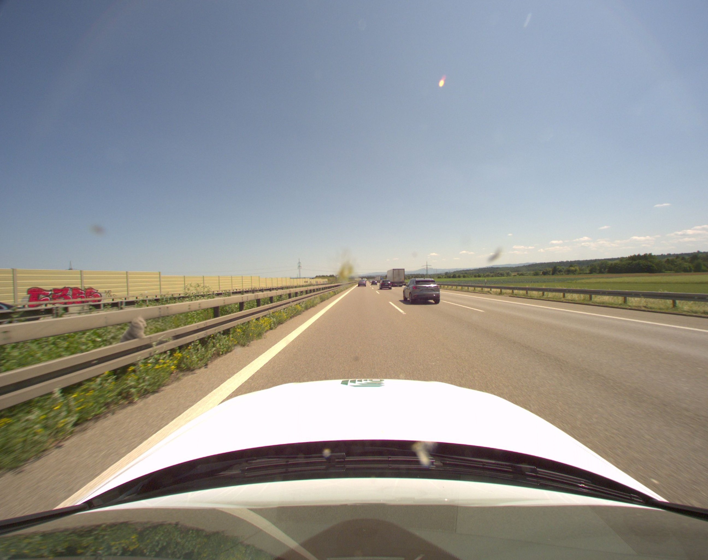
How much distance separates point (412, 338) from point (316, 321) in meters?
4.34

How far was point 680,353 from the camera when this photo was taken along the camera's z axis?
5.29 metres

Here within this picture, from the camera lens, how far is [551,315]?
10.8 m

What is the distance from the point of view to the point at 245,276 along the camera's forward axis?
6289cm

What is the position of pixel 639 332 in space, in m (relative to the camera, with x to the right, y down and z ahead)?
(7.66, 1.46, 7.22)

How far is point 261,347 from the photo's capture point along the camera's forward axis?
6195mm

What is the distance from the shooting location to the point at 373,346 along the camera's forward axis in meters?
6.14

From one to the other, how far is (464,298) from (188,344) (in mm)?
19280

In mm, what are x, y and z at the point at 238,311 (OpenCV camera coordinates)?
(-3776, 1018, 8313)

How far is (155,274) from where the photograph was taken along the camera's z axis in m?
35.7

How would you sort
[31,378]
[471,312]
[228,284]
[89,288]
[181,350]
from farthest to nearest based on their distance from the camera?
[228,284] > [89,288] > [471,312] > [181,350] > [31,378]

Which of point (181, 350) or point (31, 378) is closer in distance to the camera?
point (31, 378)

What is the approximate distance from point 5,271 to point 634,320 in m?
39.2

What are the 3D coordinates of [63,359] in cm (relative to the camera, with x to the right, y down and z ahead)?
(-335, 90, 300)

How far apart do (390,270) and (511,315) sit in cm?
5316

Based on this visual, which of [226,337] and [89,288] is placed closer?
[226,337]

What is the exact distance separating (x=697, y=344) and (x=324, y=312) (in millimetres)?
11698

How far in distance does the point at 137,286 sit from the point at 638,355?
4301 centimetres

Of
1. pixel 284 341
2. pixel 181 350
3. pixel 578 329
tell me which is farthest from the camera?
pixel 578 329

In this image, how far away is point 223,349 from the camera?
552 centimetres

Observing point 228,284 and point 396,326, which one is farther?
point 228,284

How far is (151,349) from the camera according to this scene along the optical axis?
157 inches

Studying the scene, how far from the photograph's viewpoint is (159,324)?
531cm
